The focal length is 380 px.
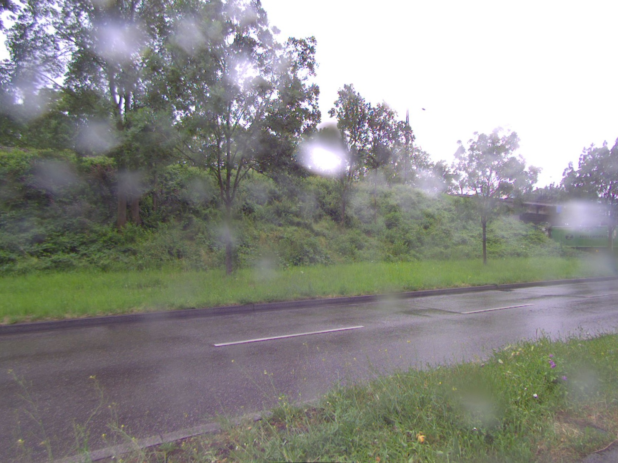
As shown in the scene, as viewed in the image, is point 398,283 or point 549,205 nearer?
point 398,283

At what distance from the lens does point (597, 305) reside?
369 inches

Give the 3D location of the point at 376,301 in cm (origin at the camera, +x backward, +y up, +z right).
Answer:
(-1184, -209, 212)

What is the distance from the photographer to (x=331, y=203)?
2403cm

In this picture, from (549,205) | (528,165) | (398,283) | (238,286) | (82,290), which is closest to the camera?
(82,290)

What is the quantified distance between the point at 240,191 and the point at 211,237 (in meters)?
5.39

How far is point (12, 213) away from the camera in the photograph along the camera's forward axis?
15.3m

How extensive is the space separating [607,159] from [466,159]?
13569 millimetres

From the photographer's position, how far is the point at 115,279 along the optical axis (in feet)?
38.1

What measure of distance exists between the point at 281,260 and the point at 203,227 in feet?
15.4

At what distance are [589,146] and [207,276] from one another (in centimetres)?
3075

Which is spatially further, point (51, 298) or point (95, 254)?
point (95, 254)

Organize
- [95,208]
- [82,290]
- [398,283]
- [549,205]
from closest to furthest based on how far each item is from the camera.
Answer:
1. [82,290]
2. [398,283]
3. [95,208]
4. [549,205]

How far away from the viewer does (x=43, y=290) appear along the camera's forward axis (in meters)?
9.26

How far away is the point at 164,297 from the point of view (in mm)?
9082

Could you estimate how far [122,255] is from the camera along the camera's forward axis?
14962 mm

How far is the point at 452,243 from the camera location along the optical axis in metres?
25.8

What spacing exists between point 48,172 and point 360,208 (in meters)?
18.4

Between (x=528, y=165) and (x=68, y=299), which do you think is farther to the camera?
(x=528, y=165)

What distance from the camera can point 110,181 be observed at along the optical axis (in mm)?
19801

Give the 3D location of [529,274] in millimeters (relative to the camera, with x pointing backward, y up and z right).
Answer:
(-16637, -1838, 9700)

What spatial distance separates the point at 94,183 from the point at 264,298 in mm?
13698

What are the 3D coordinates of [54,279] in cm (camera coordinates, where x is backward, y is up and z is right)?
(-1124, -137, -749)
